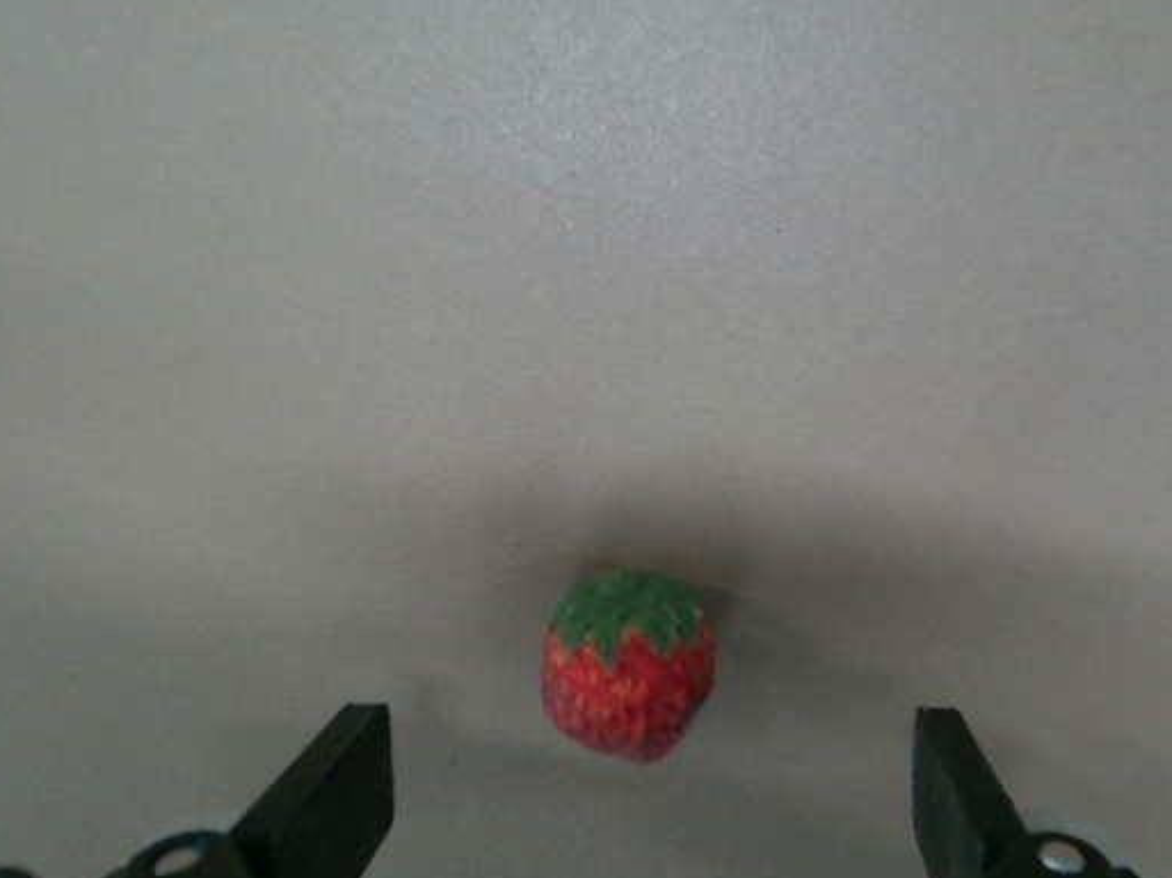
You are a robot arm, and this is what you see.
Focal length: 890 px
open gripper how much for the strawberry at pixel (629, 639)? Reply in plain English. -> From the image, the width of the strawberry at pixel (629, 639) is estimated at 0.030 m.
